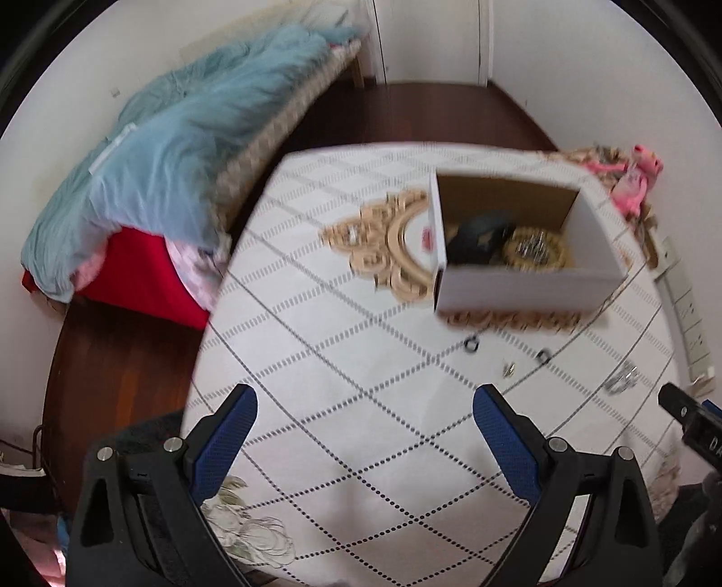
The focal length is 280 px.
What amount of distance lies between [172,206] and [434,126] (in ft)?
4.790

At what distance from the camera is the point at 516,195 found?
24.9cm

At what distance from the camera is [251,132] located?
0.484 meters

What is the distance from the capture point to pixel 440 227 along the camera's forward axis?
20.7cm

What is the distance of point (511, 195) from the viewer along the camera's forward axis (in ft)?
0.822

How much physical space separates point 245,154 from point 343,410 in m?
0.541

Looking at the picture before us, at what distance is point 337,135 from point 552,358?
1.521 m

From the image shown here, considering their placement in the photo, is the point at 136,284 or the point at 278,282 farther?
the point at 136,284

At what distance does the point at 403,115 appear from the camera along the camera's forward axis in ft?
4.532

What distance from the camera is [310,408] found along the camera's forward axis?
224mm

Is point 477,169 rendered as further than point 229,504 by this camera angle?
Yes

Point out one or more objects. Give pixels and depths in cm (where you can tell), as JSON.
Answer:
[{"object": "white cardboard box", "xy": [528, 285], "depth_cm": 19.3}, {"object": "tiny earring", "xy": [509, 370], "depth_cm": 21.5}, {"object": "blue duvet", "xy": [172, 149], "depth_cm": 30.1}, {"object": "wooden bead bracelet", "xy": [537, 253]}, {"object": "dark watch", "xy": [479, 235], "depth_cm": 22.6}, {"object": "silver chain", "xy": [625, 382]}]

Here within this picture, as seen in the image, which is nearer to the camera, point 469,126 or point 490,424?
point 490,424

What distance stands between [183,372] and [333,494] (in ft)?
2.694

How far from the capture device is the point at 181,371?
770 mm

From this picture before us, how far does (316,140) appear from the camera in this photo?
132.5 centimetres

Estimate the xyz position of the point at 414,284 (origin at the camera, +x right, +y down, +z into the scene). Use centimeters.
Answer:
(5.1, -2.2, 26.9)

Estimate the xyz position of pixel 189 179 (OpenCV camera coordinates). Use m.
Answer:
(-0.260, -0.192, 0.323)
